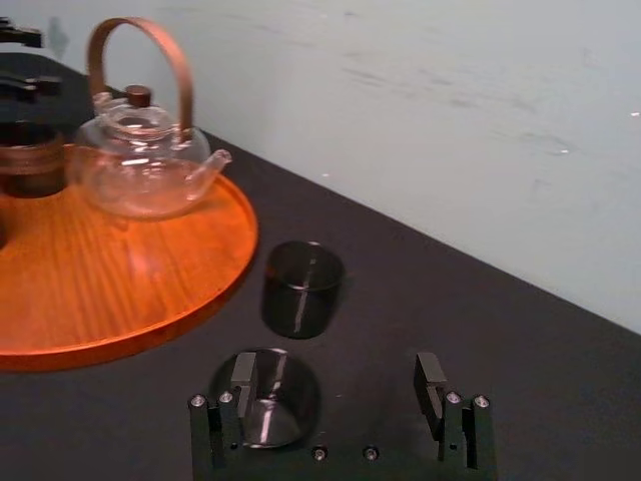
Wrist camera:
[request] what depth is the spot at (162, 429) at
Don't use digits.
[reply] ten inches
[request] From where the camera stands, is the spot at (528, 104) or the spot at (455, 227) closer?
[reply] the spot at (528, 104)
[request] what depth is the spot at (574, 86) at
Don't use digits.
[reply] fifteen inches
